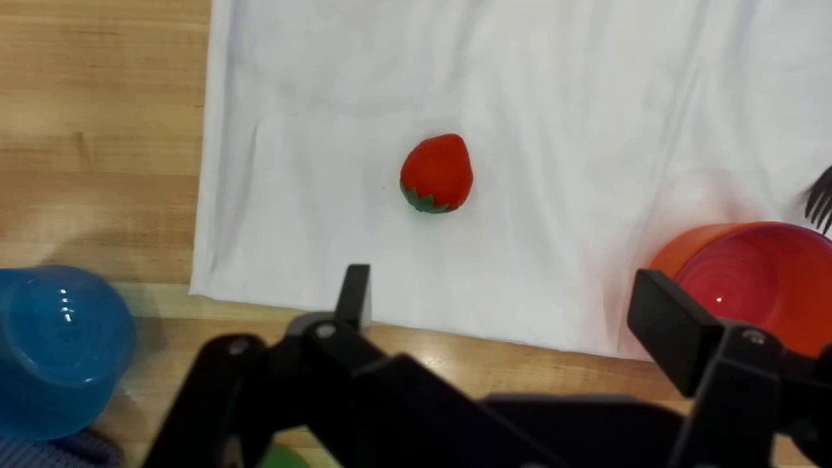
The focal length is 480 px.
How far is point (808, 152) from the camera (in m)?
0.317
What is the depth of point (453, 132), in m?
0.316
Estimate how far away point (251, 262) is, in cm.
33.7
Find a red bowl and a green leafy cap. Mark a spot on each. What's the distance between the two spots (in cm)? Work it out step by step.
Red bowl: pixel (728, 286), depth ≈ 33.8 cm
Green leafy cap: pixel (424, 203), depth ≈ 29.5 cm
Offset across the image ≈ 22.4 cm
Depth offset = 33.8 − 29.5 = 4.3 cm
Total distance = √(offset across the image² + depth offset²) = √(22.4² + 4.3²) = 22.8 cm
